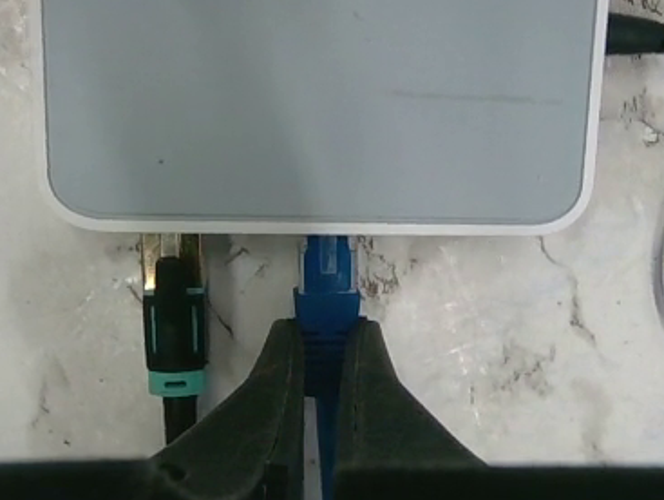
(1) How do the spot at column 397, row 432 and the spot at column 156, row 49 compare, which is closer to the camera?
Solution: The spot at column 397, row 432
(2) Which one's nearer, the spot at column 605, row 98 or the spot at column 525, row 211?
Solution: The spot at column 525, row 211
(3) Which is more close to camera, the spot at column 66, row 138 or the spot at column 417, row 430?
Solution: The spot at column 417, row 430
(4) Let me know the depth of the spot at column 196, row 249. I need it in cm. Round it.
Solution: 14 centimeters
